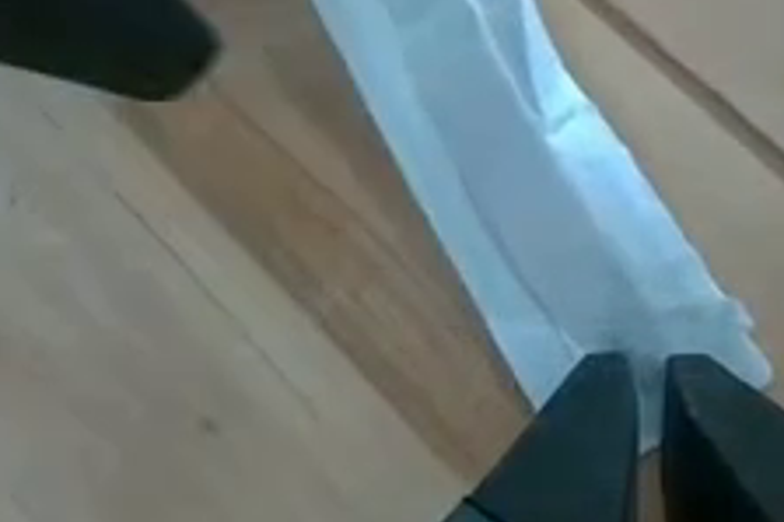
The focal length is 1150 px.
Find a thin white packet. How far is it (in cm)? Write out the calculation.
Location: (582, 268)
Edge pixels: (425, 211), (592, 108)
Apparent size = √((592 − 425)² + (211 − 108)²) = 196 px
Actual size ≈ 1.7 cm
Depth = focal length × actual size ÷ apparent size = 1150 × 1.7 ÷ 196 = 10.0 cm
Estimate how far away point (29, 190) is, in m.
0.113
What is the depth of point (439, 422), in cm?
10.0
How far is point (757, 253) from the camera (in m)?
0.098
